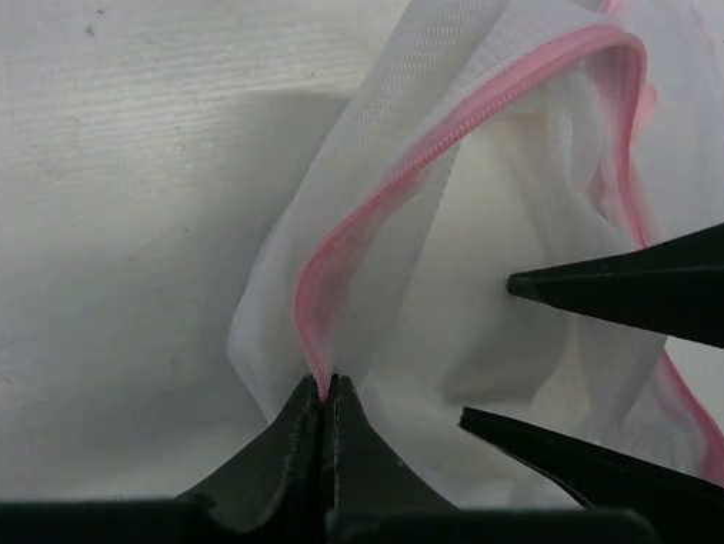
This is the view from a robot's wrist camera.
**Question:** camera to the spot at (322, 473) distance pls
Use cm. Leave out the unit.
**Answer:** 8.8

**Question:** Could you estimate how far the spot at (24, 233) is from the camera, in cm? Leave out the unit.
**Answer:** 15.7

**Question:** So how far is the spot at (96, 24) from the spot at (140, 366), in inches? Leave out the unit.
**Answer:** 4.0

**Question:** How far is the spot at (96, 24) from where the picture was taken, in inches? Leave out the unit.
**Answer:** 6.3

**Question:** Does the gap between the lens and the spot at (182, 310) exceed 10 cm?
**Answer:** yes

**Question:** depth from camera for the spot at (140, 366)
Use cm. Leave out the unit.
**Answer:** 17.4

